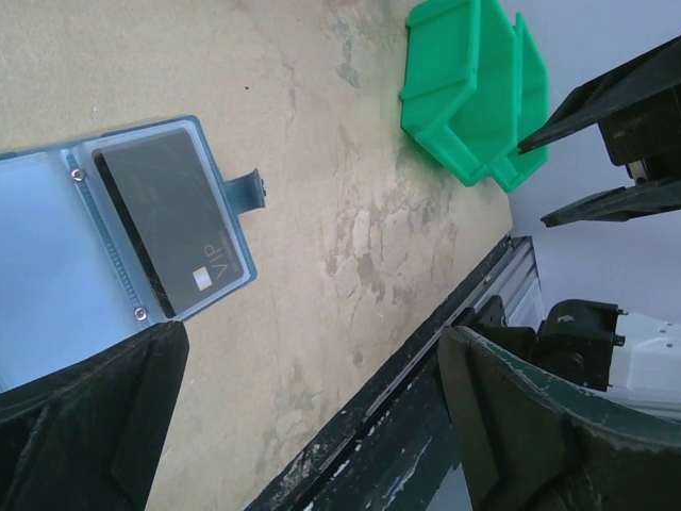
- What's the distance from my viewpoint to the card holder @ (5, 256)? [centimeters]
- approximately 17.8 cm
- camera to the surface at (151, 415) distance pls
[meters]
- approximately 0.119 m
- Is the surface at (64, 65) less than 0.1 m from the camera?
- nope
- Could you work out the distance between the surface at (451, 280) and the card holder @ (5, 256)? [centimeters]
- approximately 44.0 cm
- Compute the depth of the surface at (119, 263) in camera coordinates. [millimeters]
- approximately 214 mm
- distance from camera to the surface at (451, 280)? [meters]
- approximately 0.532 m
